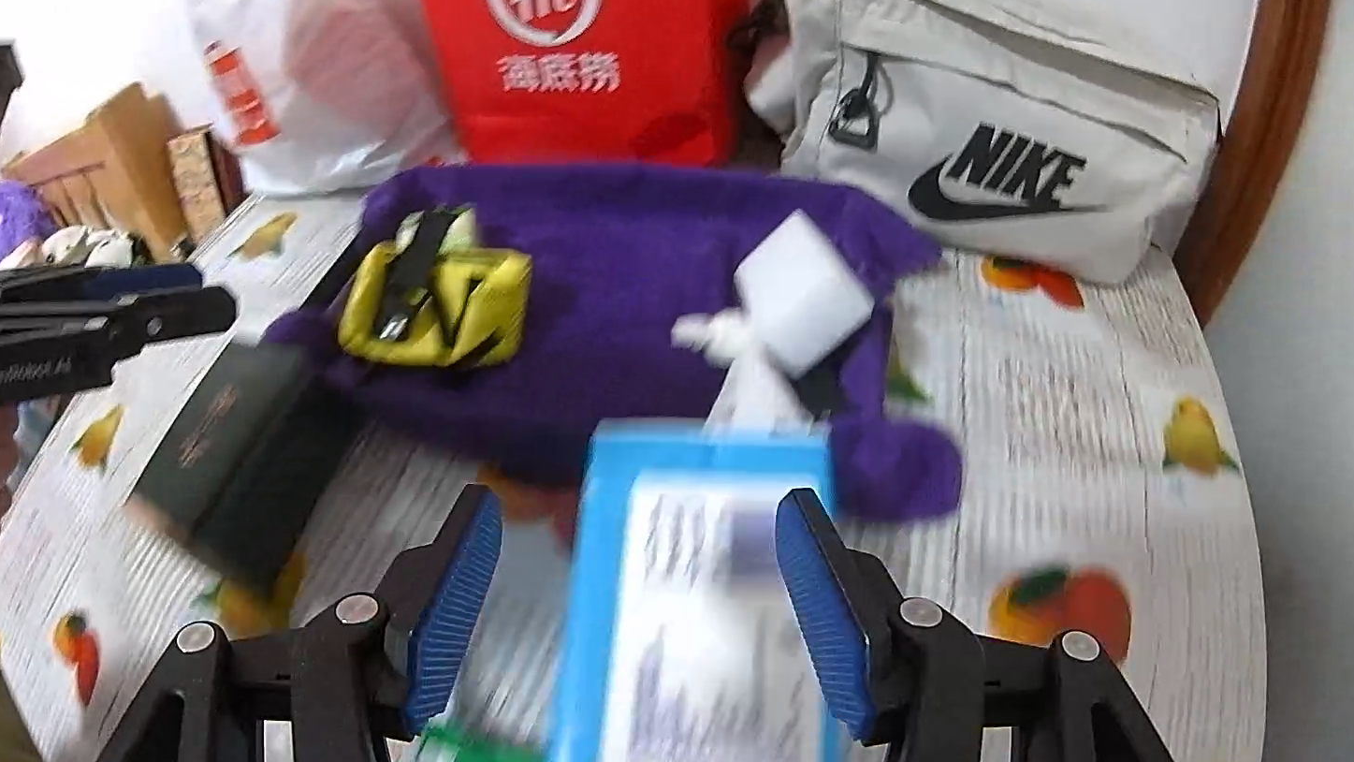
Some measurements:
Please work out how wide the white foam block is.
Roughly 5.4 centimeters

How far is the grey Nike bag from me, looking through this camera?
Roughly 27.7 centimeters

